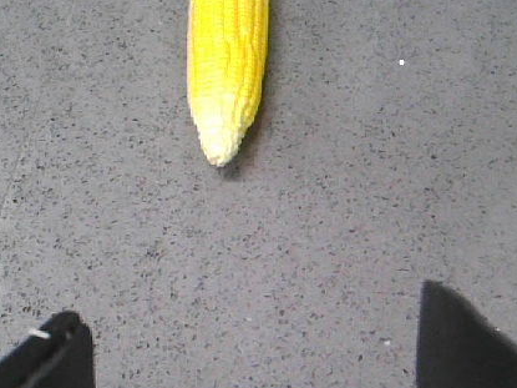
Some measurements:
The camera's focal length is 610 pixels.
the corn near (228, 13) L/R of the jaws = Left
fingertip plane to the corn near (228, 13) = 10.8 in
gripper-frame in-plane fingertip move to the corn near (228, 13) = Left: 0.6 in; up: 1.5 in
